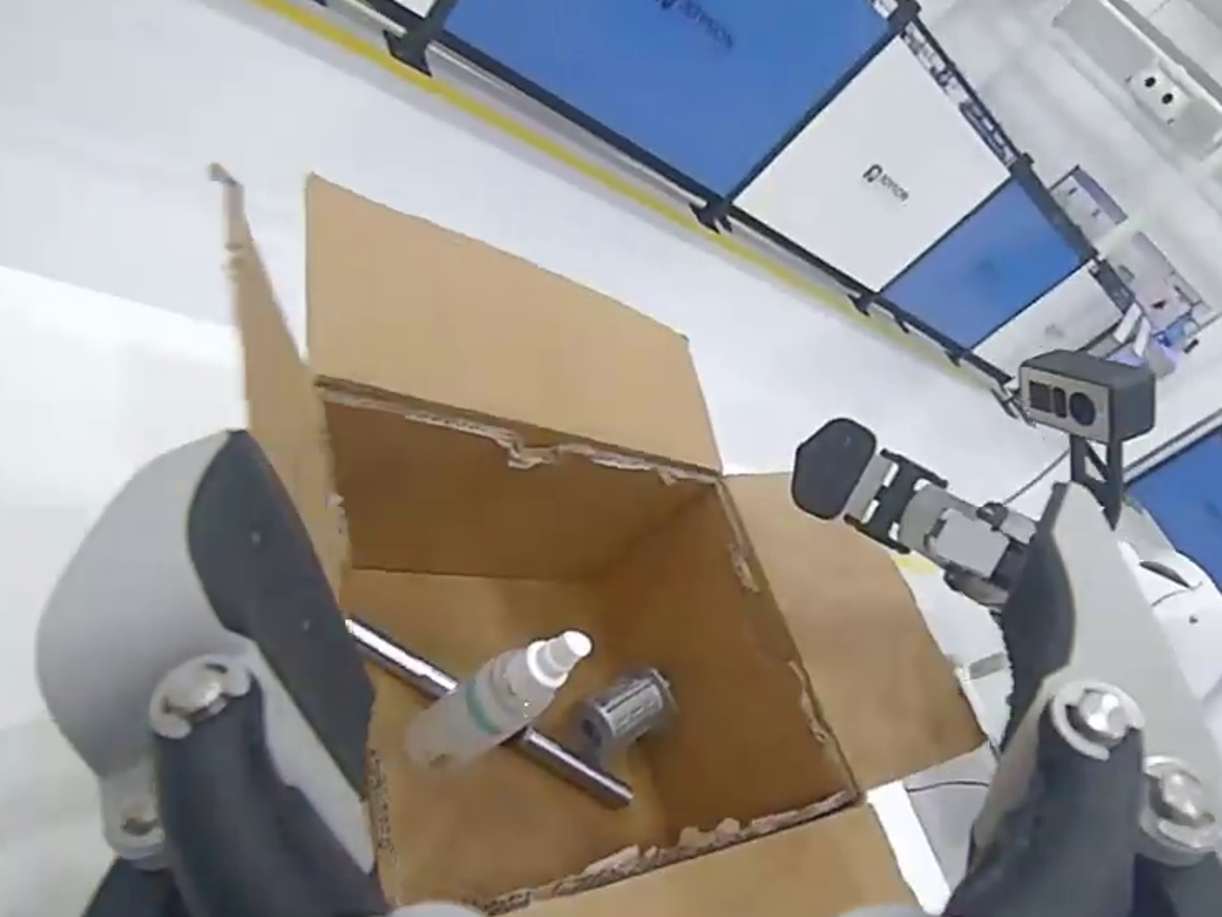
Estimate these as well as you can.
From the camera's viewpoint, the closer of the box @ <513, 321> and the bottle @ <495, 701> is the bottle.
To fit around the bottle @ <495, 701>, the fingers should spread 0.04 m.
